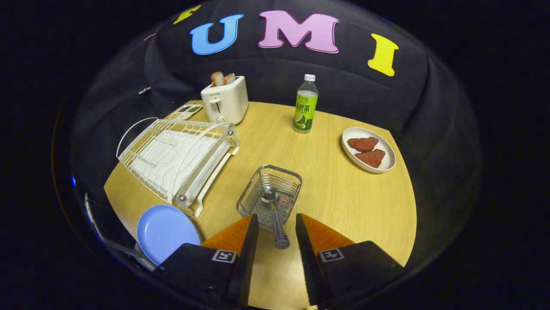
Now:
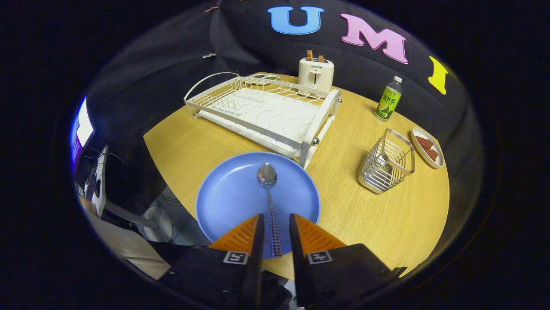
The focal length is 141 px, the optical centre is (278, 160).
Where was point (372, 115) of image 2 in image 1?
[291, 128]
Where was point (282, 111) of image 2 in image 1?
[186, 154]
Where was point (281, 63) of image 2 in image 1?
hidden
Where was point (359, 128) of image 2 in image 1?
[265, 153]
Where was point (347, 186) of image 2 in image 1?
hidden
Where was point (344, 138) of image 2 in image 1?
[243, 172]
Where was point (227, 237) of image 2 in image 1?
on the gripper
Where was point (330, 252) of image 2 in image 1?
on the gripper
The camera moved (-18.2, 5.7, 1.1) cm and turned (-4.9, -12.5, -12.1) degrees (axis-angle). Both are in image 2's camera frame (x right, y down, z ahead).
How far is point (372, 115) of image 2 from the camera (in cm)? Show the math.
Match in image 1: (291, 128)
Lens distortion: too large to triangulate
Estimated depth ~ 41.2 cm
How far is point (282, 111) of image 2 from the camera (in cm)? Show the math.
Match in image 1: (186, 154)
Lens distortion: too large to triangulate
Estimated depth ~ 37.1 cm
